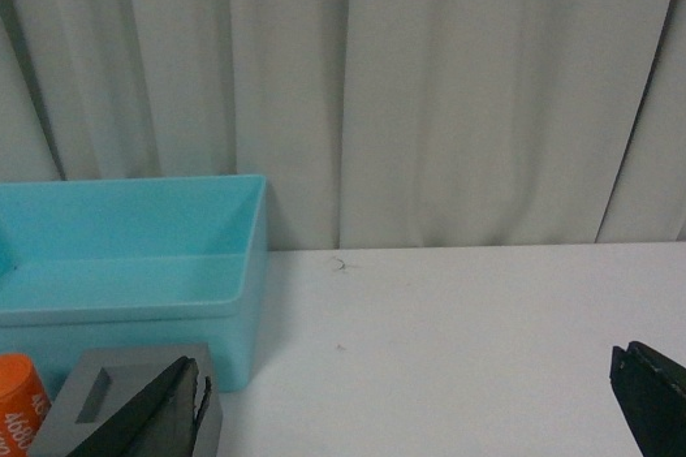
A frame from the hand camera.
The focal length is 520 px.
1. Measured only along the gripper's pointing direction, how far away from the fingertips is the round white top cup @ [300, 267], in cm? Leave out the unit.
round white top cup not found
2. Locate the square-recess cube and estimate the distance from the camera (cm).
[104, 400], 34.6 cm
